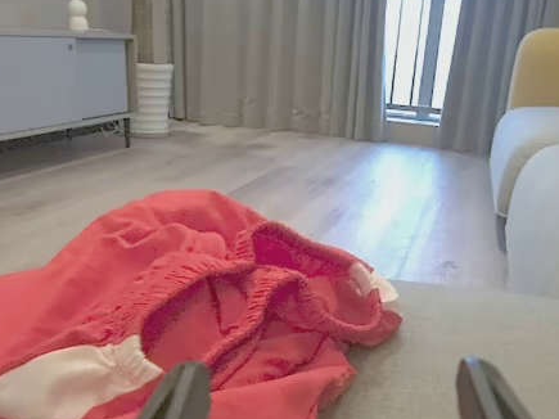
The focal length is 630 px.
What's the camera depth reading for the spot at [512, 50]?
The camera is separated from the spot at [512, 50] by 358 centimeters.

Can you estimate how far the gathered waistband near [265, 291] is from the spot at [512, 50]?
The segment joining the spot at [512, 50] and the gathered waistband near [265, 291] has a length of 364 centimeters.

Depth of the spot at [261, 55] from the viewer?
The spot at [261, 55] sits 402 centimeters from the camera.

how far away is the spot at [310, 58] from the camera in this shot
Measured from the camera, the spot at [310, 58] is 394 centimeters away.

What's nearer the camera in this picture, the gathered waistband near [265, 291] or the spot at [188, 93]?
The nearer to the camera, of the gathered waistband near [265, 291] and the spot at [188, 93], is the gathered waistband near [265, 291].

What's the distance from my viewpoint to the spot at [356, 80]?
Looking through the camera, the spot at [356, 80] is about 388 centimeters away.

What's the length of the vector from the spot at [188, 93] to the spot at [356, 80]?
The distance of the spot at [188, 93] from the spot at [356, 80] is about 106 centimeters.

How distant is the spot at [428, 1] from the spot at [310, 58]?
From the spot at [310, 58] to the spot at [428, 1] it is 75 centimeters.

